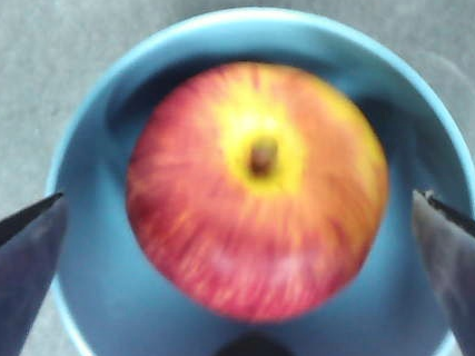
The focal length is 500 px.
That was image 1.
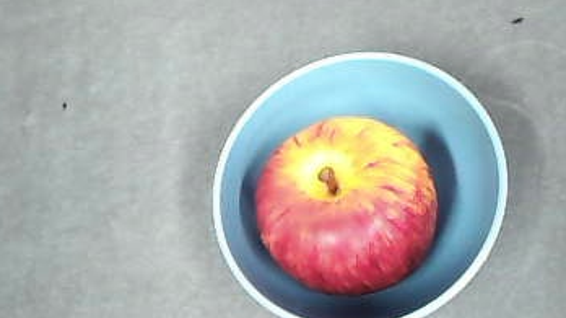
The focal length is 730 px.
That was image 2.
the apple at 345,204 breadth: 0.073 m
